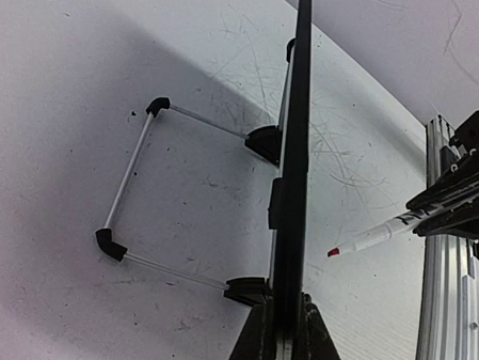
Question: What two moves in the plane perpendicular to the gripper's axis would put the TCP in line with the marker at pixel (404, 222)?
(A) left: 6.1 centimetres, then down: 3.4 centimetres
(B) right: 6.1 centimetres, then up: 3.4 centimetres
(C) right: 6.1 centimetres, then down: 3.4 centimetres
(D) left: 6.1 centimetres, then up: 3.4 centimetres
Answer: C

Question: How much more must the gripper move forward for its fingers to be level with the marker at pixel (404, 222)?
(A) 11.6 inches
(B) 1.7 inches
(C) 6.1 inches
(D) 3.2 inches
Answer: D

